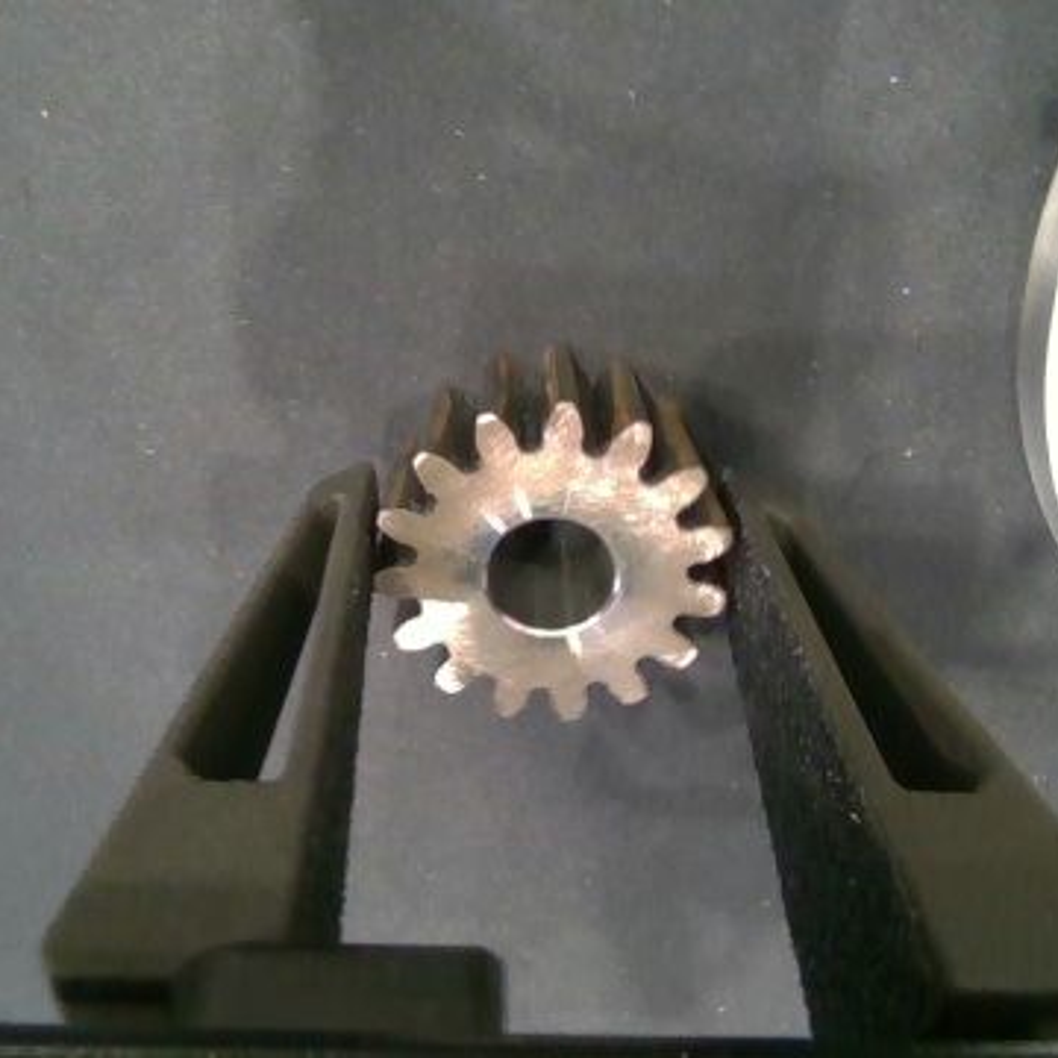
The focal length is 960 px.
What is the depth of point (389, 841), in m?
0.169
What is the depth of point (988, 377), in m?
0.128
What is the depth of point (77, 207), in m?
0.124
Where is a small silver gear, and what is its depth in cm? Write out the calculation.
Position in the image: (486, 501)
Edges: (410, 462), (701, 616)
Apparent span = sqrt((701 - 410)^2 + (616 - 462)^2) = 329 px
True span: about 4.1 cm
Distance from the camera = focal length * true span / apparent span = 960 * 4.1 / 329 = 12.0 cm
